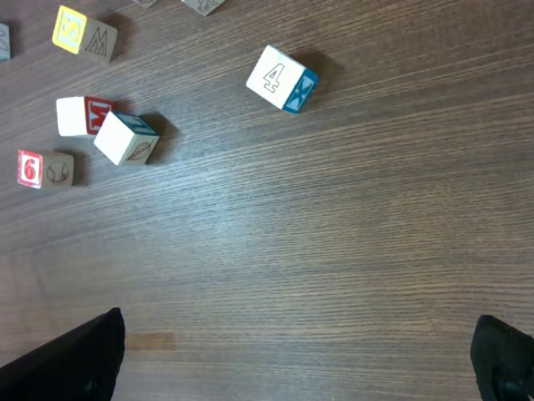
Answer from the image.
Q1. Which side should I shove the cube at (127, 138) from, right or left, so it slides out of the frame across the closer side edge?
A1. Right.

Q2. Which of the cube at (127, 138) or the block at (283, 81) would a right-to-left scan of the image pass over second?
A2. The cube.

